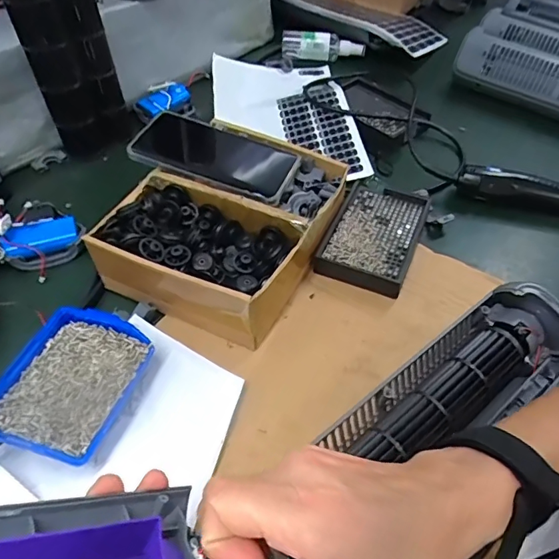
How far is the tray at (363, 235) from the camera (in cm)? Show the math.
Opposite edges: (387, 188), (355, 286)
Real span ≈ 11.0 cm
Span in the image = √((387 - 355)² + (286 - 188)²) = 103 px
Focal length ≈ 480 px
Distance from the camera = focal length · real span / span in the image = 480 · 11.0 / 103 = 51.3 cm
